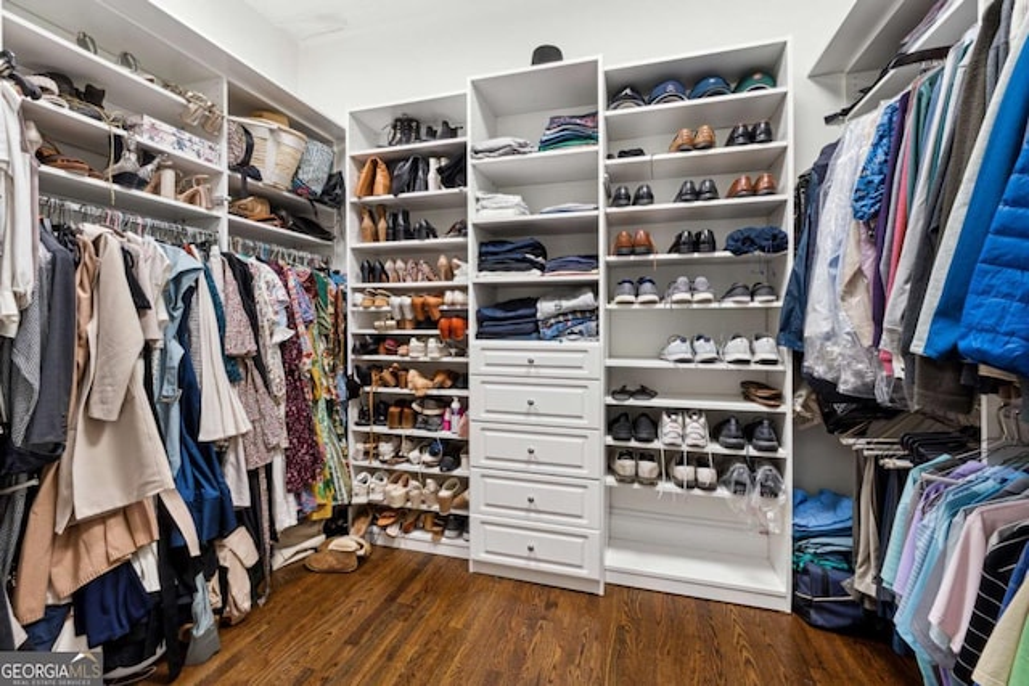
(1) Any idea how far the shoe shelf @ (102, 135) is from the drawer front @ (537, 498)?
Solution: Roughly 2.07 m.
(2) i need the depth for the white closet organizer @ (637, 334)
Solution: It's about 2.38 m away.
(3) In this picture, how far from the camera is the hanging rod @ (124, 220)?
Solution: 1.81 m from the camera.
